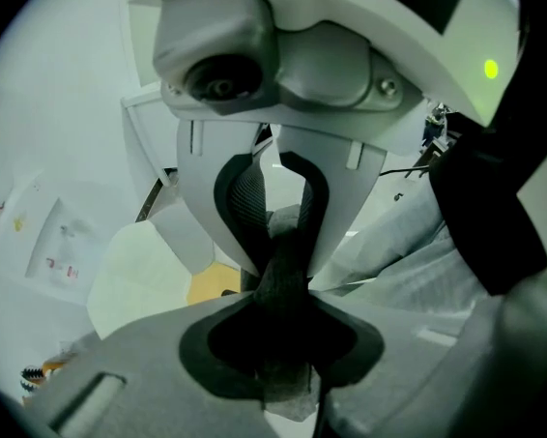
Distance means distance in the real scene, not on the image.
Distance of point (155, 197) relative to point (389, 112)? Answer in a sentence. I get 155.5 centimeters.
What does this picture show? A wide-angle view of a white and grey robotic gripper with black-padded jaws around a dark grey, soft-looking item, with white surfaces and a person's light-coloured clothing in the background.
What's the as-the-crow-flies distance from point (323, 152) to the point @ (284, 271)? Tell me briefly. Best guess: 7.0 centimeters.
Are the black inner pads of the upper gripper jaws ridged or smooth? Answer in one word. Ridged
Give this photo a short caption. Robot gripper holding dark grey material
